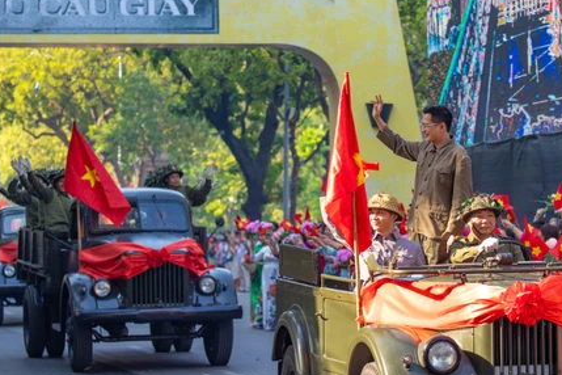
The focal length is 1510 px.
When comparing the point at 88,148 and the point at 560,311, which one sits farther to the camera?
the point at 88,148

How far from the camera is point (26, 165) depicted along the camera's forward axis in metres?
22.1

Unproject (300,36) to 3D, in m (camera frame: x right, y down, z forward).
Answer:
(0.44, -3.42, 34.06)

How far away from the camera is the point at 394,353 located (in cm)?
917

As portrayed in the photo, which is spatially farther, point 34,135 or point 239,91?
point 34,135

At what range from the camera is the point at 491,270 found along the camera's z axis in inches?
376

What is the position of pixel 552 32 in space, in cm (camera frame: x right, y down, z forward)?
(497, -284, 2748)

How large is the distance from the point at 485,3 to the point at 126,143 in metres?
38.5

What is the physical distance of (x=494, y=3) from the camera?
3029 cm

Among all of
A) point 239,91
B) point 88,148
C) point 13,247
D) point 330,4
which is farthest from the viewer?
point 239,91

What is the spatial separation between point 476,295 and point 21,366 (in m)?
11.6

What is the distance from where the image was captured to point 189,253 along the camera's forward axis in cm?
1872

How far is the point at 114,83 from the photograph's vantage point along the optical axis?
6996cm

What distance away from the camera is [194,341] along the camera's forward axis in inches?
931

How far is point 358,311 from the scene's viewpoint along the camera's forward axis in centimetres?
982

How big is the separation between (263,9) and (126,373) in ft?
53.8

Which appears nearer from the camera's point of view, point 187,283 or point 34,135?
point 187,283

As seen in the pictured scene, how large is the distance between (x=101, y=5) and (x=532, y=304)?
2498cm

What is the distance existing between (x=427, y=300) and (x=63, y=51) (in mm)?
60382

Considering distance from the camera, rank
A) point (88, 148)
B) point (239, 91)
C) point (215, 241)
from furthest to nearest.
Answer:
point (239, 91) → point (215, 241) → point (88, 148)

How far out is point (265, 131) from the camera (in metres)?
53.8

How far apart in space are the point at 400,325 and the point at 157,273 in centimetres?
931

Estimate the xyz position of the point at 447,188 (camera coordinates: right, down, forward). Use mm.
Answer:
(1231, 6, 11165)
